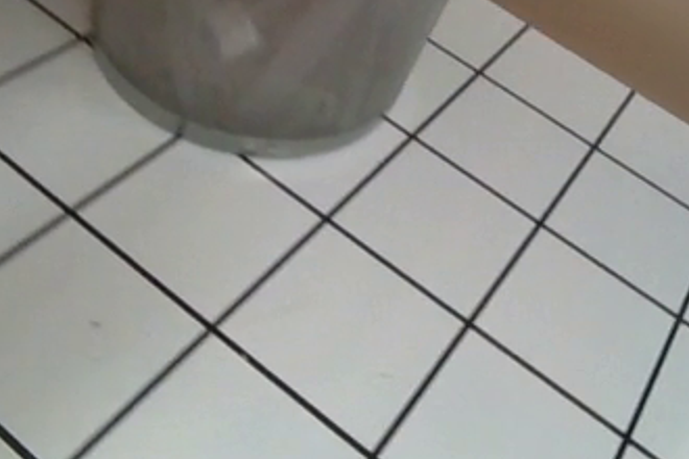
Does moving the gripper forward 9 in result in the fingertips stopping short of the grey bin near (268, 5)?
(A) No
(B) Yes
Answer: (B)
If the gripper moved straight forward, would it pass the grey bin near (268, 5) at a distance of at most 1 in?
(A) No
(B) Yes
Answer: (A)
